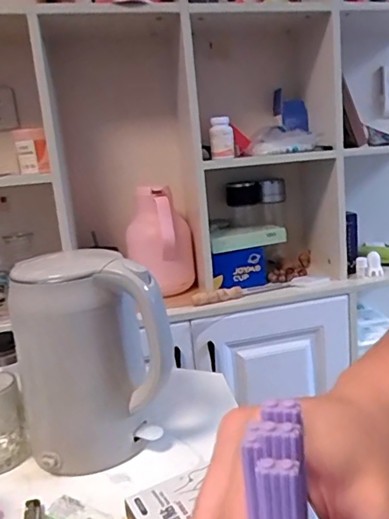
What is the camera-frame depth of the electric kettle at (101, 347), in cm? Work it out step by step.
Edges: (91, 248), (91, 474)
Physical size parallel to the image plane ≈ 28.0 cm
Size in pixels = 474 - 248 = 226 px
Focal length ≈ 480 px
Depth = focal length * physical size / size in pixels = 480 * 28.0 / 226 = 59.5 cm
